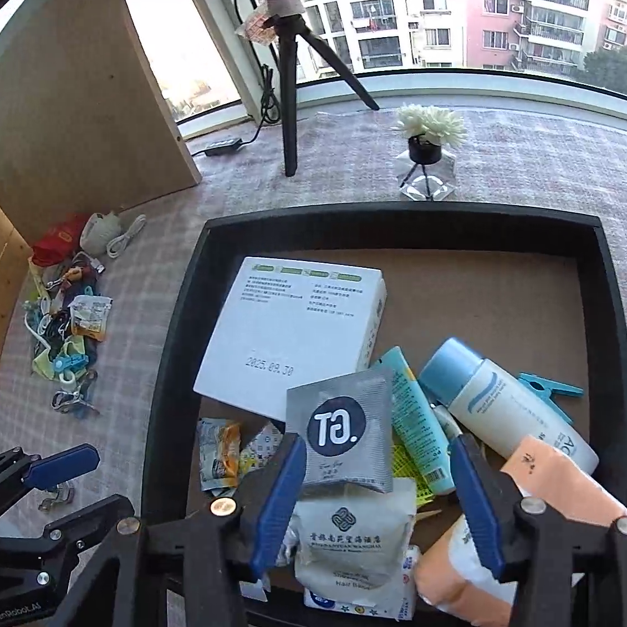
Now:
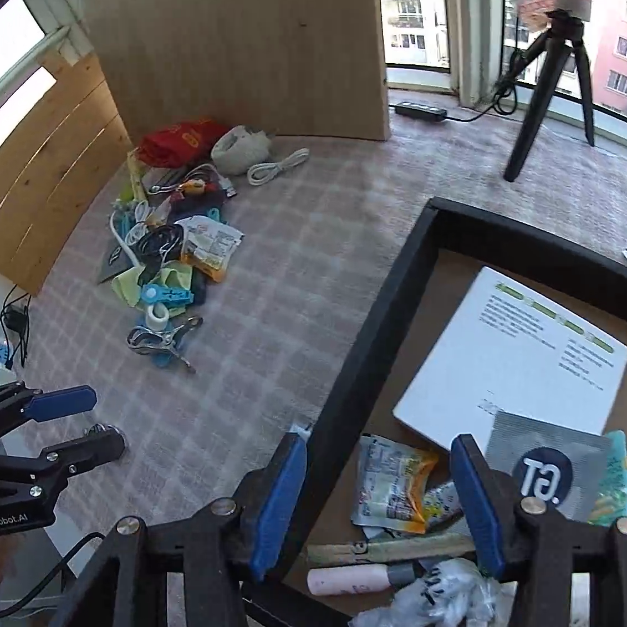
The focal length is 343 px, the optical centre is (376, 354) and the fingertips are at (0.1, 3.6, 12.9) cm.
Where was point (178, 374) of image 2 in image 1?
[90, 419]
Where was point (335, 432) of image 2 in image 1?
[165, 422]
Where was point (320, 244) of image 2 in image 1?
[157, 287]
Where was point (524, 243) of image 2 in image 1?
[275, 224]
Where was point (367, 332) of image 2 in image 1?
[168, 342]
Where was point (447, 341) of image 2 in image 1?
[220, 327]
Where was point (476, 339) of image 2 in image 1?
[240, 315]
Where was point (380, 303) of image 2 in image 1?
[174, 317]
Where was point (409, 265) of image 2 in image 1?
[191, 280]
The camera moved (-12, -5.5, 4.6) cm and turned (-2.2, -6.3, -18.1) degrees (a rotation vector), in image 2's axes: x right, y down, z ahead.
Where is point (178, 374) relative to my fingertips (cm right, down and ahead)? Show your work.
Same point in image 1: (90, 419)
Lens distortion: too large to triangulate
Depth by eye ≈ 27.4 cm
Right of the camera ≈ -18.1 cm
Down from the camera ≈ 1.8 cm
Offset = (right, down, depth) - fingertips = (-18.1, 1.8, 27.4) - (0.1, 3.6, 12.9) = (-18.2, -1.8, 14.5) cm
Would the fingertips close on that exact spot? no
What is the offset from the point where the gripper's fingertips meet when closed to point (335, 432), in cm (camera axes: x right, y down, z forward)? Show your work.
Same point in image 1: (165, 422)
Lens distortion: too large to triangulate
Depth by eye ≈ 19.5 cm
Right of the camera = (x - centre x) × depth / focal length = (335 - 376) × 19.5 / 343 = -2.3 cm
Down from the camera = (y - centre y) × depth / focal length = (432 - 354) × 19.5 / 343 = 4.4 cm
Offset = (right, down, depth) - fingertips = (-2.3, 4.4, 19.5) - (0.1, 3.6, 12.9) = (-2.4, 0.8, 6.6) cm
Would the fingertips close on that exact spot? no
